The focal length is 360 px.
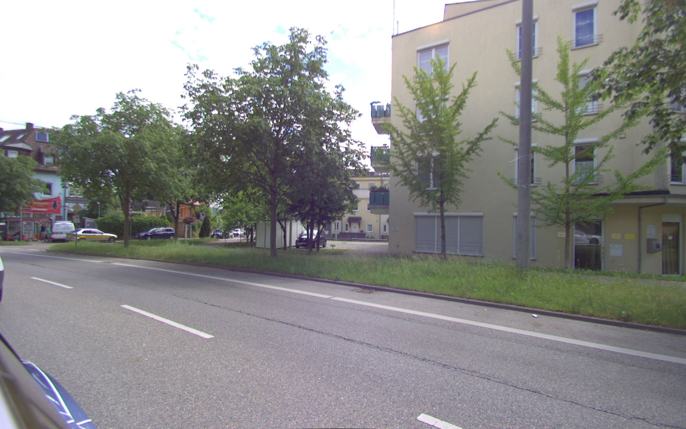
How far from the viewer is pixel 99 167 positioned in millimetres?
18009

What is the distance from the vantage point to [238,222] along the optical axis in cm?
2419

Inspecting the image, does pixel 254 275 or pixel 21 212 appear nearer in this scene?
pixel 254 275

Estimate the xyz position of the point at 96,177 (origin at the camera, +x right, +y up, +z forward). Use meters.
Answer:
(-12.28, 1.75, 18.13)

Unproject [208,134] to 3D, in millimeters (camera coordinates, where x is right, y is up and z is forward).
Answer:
(-4022, 2381, 11073)

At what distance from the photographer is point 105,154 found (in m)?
18.6

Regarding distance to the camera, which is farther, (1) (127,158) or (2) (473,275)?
(1) (127,158)

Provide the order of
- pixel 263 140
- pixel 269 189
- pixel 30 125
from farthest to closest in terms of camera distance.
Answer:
1. pixel 30 125
2. pixel 269 189
3. pixel 263 140

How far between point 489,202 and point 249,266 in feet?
38.0

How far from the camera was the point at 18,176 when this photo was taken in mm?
31560

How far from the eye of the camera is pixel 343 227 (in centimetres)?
5035

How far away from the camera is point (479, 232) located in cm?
1744

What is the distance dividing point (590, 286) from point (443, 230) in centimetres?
1090

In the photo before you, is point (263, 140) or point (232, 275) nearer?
point (263, 140)

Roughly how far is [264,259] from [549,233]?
12.2 meters

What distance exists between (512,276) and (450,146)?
5.78 m

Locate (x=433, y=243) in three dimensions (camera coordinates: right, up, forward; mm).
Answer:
(5041, -1544, 18650)

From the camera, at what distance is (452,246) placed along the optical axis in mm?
18113

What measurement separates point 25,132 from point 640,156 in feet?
187

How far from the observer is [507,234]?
54.5 ft

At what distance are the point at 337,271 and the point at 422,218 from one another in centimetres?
978

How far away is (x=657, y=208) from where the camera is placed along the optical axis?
1412cm

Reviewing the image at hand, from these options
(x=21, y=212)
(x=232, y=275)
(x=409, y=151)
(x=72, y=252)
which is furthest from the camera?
(x=21, y=212)
